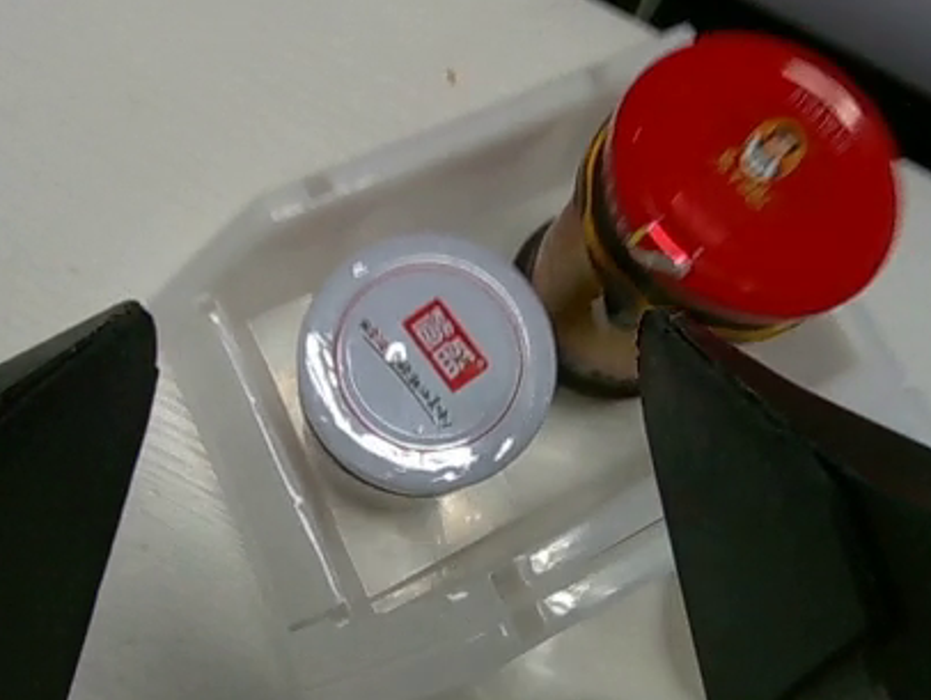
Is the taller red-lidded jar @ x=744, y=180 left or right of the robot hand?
Right.
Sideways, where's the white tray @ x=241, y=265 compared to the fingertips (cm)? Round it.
Left: 5 centimetres.
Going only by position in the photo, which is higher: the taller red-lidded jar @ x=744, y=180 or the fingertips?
The taller red-lidded jar @ x=744, y=180.
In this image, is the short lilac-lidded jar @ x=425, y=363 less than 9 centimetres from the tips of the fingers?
Yep.
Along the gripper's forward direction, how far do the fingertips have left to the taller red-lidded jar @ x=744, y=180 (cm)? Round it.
5 centimetres.
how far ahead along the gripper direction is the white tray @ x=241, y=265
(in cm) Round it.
7 centimetres.
